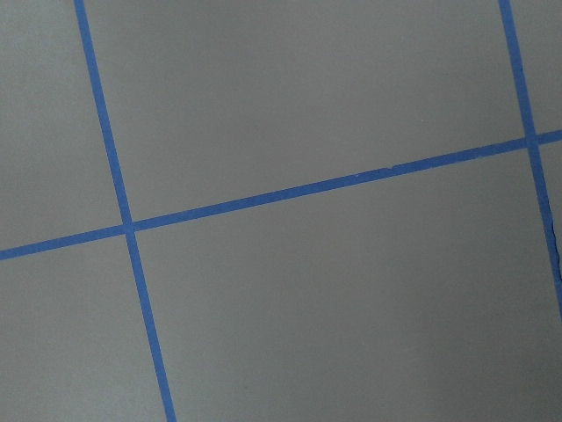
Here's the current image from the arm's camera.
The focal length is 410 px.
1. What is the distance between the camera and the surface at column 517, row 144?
Close to 38.4 centimeters.
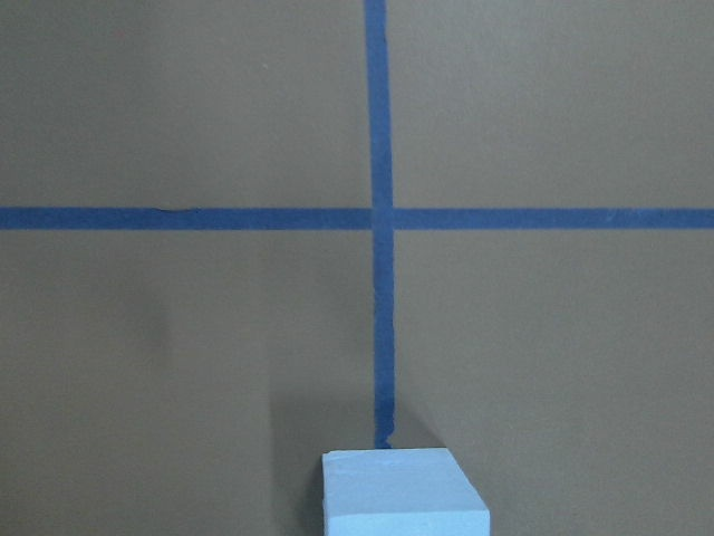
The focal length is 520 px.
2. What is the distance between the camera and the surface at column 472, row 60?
Close to 23.8 centimeters.
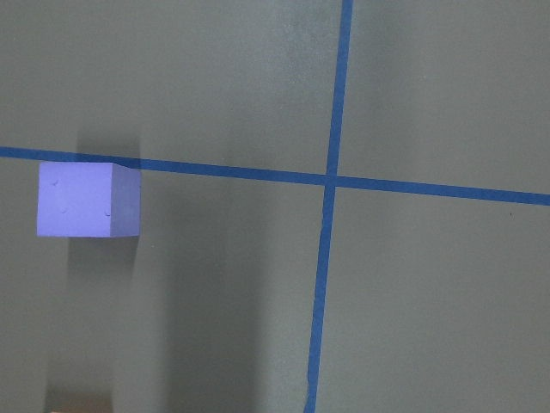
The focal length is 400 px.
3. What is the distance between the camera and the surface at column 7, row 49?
Close to 38.8 centimeters.
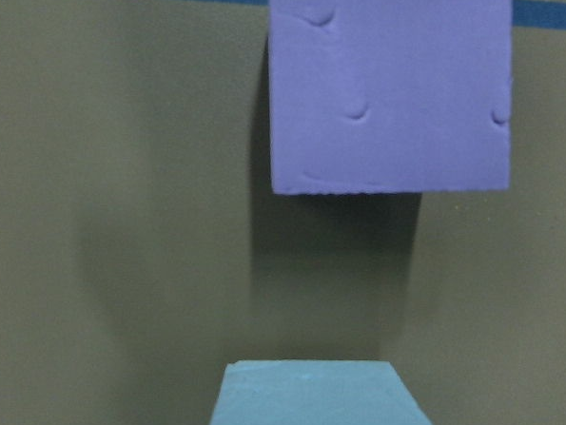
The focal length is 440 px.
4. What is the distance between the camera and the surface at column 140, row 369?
Close to 17.5 centimeters.
